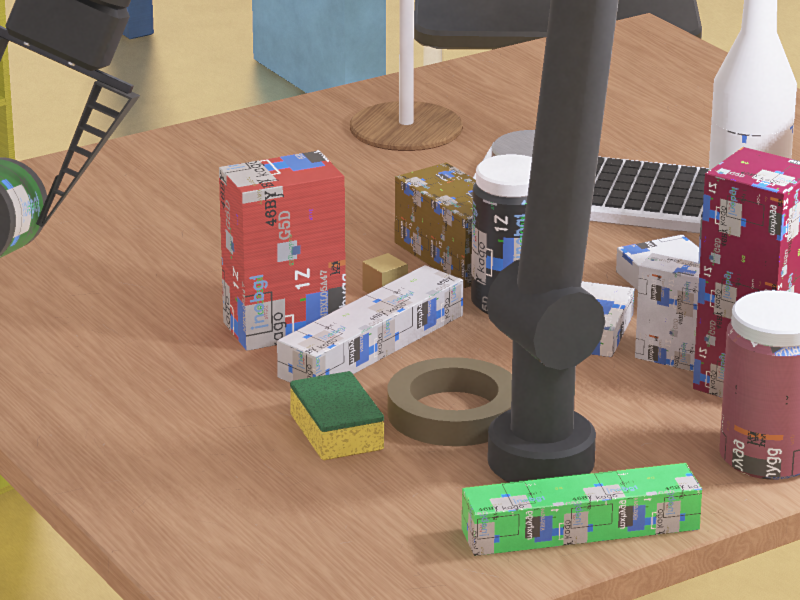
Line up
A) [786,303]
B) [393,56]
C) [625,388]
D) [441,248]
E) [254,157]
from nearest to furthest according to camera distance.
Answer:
1. [786,303]
2. [625,388]
3. [441,248]
4. [254,157]
5. [393,56]

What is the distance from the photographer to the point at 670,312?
2416mm

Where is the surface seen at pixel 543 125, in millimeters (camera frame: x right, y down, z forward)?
(111, -136, 2141)

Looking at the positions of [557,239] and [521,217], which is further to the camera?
[521,217]

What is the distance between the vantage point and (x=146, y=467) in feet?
7.48

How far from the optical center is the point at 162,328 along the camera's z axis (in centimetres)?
250.3

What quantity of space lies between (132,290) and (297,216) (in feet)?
0.74

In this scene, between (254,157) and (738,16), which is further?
(738,16)

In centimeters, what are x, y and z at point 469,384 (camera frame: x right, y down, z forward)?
(6.0, 7.3, 239.1)

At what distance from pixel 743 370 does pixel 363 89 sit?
0.89 meters

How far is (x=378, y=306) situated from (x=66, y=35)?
64.1 centimetres

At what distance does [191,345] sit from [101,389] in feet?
0.36

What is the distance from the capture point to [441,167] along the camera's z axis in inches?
104.31

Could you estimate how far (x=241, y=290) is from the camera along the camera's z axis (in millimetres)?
2445

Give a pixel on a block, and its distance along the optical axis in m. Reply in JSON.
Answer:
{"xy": [381, 272], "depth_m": 2.539}

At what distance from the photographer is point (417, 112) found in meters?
2.93

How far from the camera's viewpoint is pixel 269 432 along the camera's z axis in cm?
233.3

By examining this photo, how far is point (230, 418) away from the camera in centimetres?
235.4
